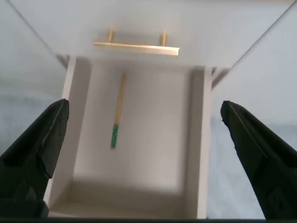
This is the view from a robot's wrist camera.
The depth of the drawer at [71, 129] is 549 millimetres.
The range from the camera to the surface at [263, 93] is 598 millimetres.
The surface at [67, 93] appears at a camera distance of 485 millimetres.
